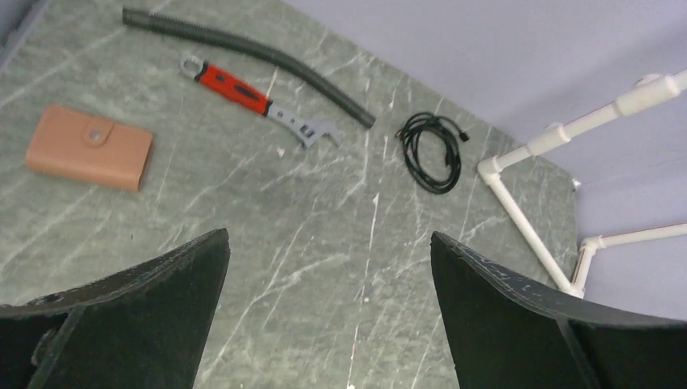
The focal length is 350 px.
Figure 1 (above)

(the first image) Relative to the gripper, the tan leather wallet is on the left.
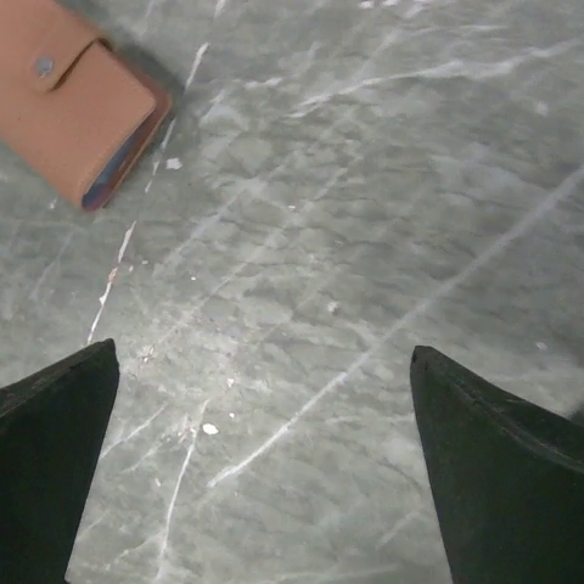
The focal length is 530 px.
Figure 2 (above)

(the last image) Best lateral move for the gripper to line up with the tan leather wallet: left.
